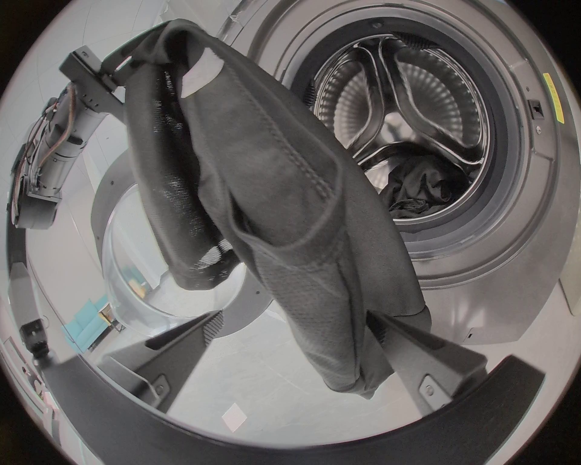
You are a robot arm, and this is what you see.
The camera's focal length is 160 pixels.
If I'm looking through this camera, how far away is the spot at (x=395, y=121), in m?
approx. 0.300 metres
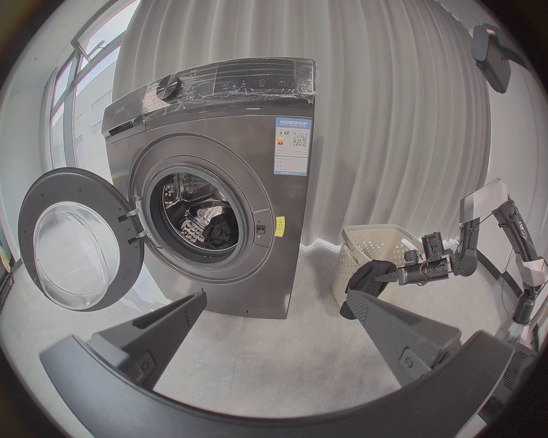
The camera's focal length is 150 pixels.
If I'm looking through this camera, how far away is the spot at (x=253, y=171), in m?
approx. 0.293 metres
